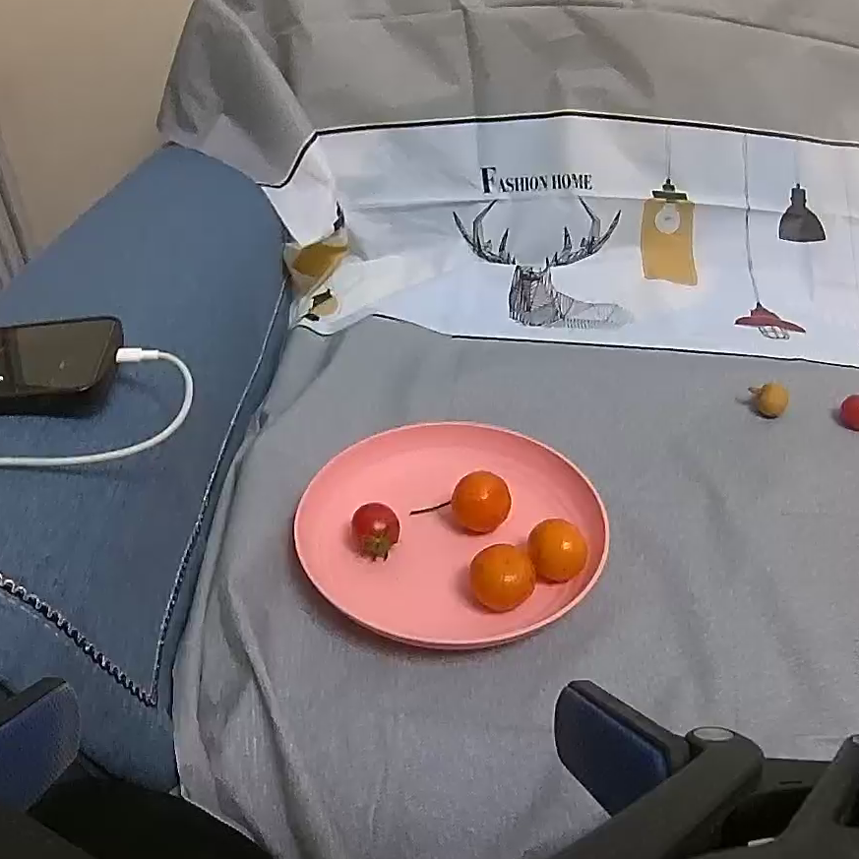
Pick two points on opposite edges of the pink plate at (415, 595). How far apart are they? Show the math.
Physical size ≈ 19.9 cm
Edge pixels: (294, 535), (607, 535)
Size in pixels = 607 - 294 = 313 px
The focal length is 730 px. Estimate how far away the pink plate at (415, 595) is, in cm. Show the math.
Depth = focal length × physical size / size in pixels = 730 × 19.9 / 313 = 46.4 cm
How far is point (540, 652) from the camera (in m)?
0.40
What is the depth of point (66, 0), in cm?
80.6
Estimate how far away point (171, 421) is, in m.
0.40
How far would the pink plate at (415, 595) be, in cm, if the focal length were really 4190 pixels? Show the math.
Depth = focal length × physical size / size in pixels = 4190 × 19.9 / 313 = 266.4 cm
